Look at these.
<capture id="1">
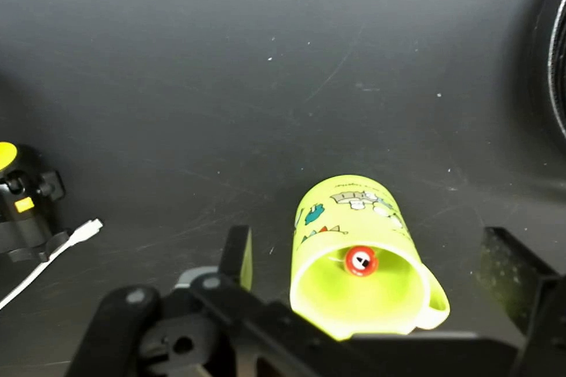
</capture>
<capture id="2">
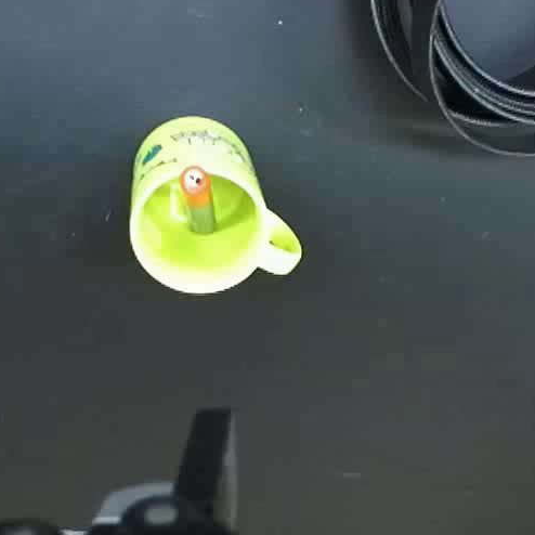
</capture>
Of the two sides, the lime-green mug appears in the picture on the left.
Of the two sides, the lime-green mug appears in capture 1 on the right.
